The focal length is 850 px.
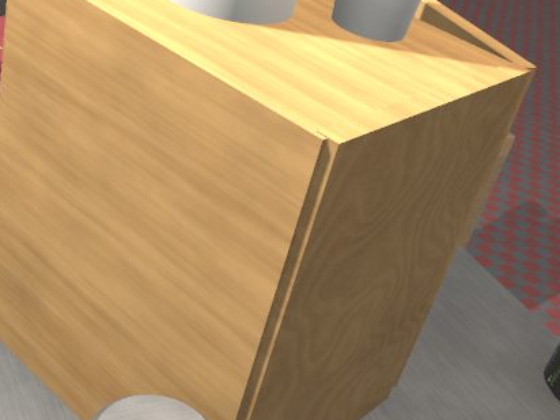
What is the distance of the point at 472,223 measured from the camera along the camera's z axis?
2.360 meters

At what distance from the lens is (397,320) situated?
1.943ft

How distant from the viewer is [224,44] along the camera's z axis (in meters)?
0.453

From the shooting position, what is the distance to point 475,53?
54.0cm

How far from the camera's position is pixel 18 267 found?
0.579 meters

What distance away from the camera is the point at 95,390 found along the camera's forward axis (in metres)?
0.559

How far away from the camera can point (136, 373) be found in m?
0.524

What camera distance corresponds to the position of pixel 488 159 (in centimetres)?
56.2

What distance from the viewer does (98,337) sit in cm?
54.0

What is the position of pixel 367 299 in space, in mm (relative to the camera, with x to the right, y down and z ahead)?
(53, 55, 522)
